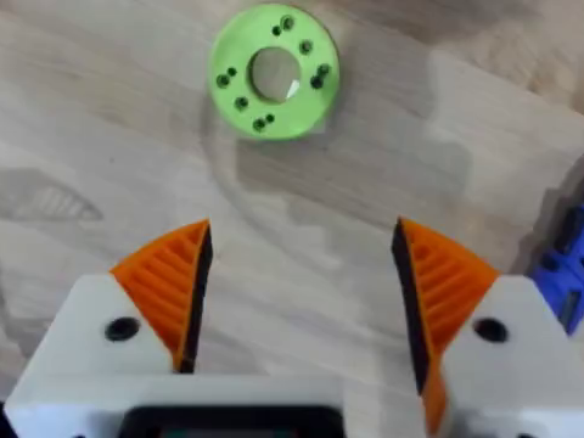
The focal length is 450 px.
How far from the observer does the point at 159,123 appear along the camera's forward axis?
33.1 cm

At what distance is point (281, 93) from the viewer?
318 mm

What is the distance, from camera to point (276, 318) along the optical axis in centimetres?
39.4

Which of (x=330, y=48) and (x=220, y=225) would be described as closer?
(x=330, y=48)

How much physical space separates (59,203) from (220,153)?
0.14 meters

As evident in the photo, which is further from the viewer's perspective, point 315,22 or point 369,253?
point 369,253

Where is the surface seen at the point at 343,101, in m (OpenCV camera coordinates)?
(0.037, -0.085, 0.321)

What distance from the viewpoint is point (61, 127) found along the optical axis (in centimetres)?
33.5

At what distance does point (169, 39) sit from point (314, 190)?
150mm

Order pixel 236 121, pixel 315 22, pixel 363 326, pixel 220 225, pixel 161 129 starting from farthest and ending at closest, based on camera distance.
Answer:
pixel 363 326 → pixel 220 225 → pixel 161 129 → pixel 236 121 → pixel 315 22

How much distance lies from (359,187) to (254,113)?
0.10 m

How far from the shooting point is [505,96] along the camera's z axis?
316mm

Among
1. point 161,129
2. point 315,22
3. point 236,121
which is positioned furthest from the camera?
point 161,129

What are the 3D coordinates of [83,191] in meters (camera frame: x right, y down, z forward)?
(-0.165, -0.022, 0.354)

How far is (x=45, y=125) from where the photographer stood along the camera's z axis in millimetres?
335

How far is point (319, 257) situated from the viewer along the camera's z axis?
1.211 feet

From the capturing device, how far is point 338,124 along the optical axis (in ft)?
1.07

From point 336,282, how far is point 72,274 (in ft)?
0.74

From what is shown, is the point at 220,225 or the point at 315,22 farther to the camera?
the point at 220,225

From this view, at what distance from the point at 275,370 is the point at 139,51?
29.5 cm

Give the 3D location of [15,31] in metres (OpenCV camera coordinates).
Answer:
(-0.194, -0.132, 0.311)

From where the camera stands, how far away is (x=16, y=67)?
0.32 metres

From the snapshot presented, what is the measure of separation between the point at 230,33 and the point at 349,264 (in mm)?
199
